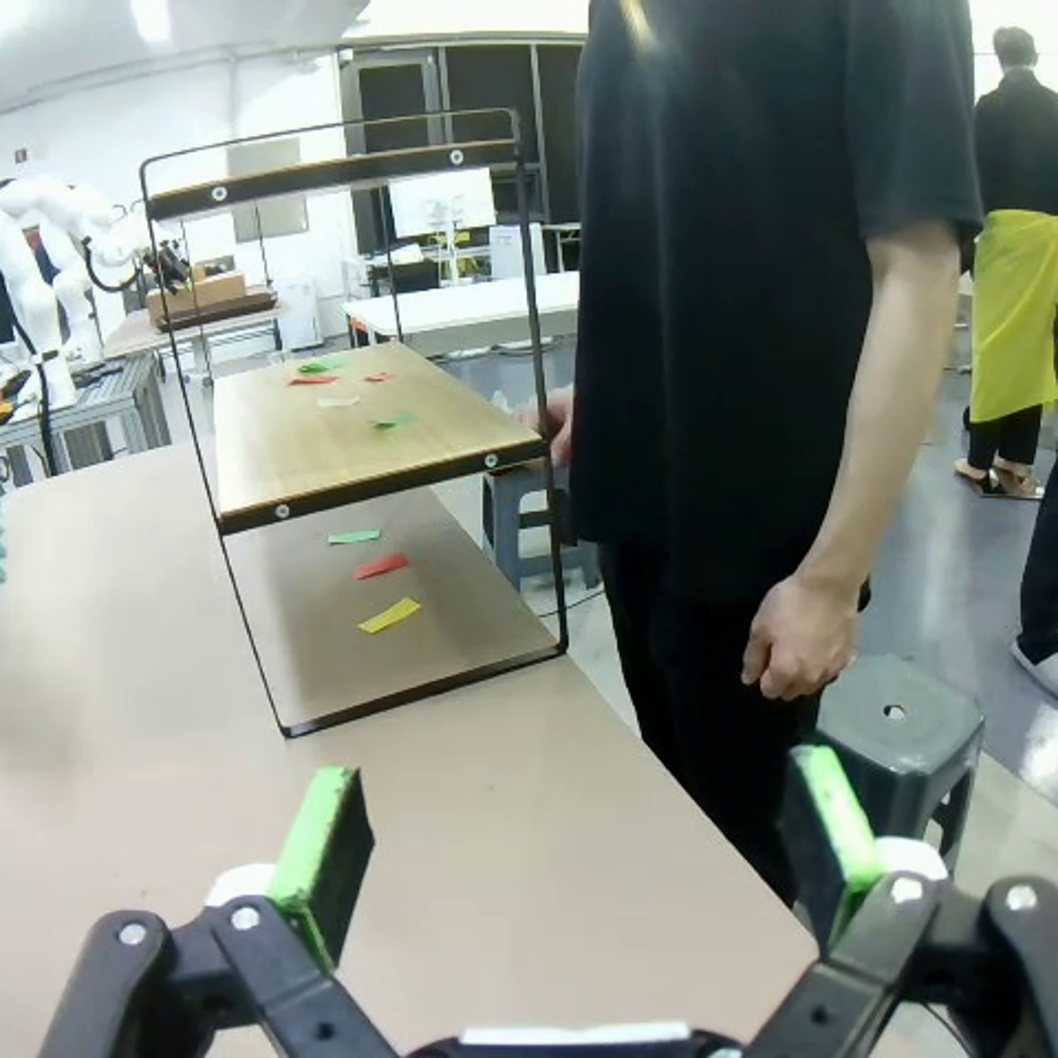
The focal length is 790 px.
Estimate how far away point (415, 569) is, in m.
0.70
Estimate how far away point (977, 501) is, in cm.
286.3
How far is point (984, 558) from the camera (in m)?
2.46
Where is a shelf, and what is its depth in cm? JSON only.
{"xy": [439, 433], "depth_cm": 52.5}
